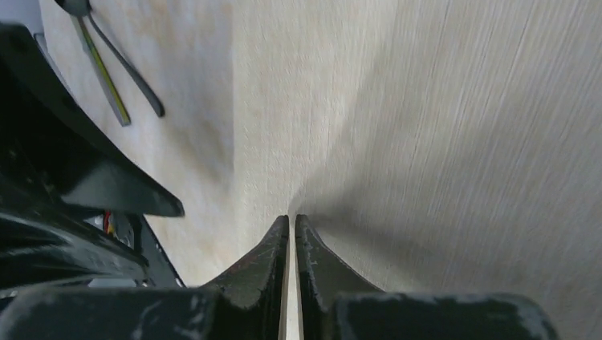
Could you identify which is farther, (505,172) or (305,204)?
(305,204)

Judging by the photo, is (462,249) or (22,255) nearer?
(462,249)

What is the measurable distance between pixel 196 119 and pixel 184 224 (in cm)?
10.4

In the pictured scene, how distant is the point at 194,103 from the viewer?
0.701ft

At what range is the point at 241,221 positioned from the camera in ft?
0.68

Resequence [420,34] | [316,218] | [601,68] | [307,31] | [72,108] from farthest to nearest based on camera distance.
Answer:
[72,108] > [316,218] > [307,31] > [420,34] > [601,68]

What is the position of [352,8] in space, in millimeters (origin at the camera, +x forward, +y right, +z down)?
(115, 17, -53)

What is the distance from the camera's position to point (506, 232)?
0.314 feet

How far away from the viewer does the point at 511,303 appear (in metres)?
0.03

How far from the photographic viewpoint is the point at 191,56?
0.20 m

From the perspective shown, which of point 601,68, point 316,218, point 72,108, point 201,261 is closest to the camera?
point 601,68

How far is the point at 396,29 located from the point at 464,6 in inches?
0.80

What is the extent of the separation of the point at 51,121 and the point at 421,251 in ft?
0.59

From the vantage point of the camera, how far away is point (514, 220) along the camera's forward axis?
94 millimetres

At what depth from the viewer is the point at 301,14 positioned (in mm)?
132

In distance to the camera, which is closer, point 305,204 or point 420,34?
point 420,34

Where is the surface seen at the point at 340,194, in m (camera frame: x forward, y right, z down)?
(0.140, 0.016, 0.010)

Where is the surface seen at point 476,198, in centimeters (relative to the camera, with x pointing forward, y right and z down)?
(10.0, 5.1, 0.8)

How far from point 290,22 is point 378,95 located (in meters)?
0.05

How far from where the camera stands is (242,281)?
0.259 ft

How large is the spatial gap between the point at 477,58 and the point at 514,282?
0.06m

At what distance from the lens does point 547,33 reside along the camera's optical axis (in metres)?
0.08

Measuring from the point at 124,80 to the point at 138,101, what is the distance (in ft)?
0.10
